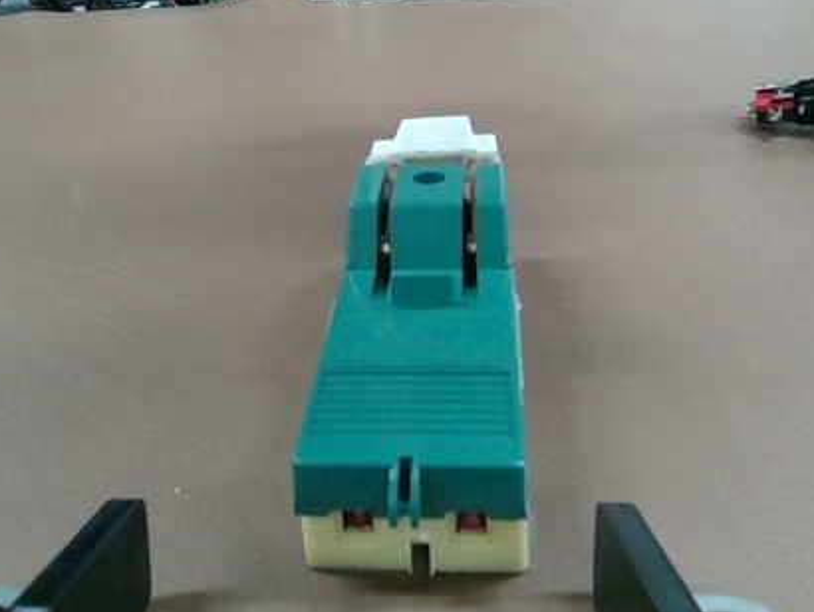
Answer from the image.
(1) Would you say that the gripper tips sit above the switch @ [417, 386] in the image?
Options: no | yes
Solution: no
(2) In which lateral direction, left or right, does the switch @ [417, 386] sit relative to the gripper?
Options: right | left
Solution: right
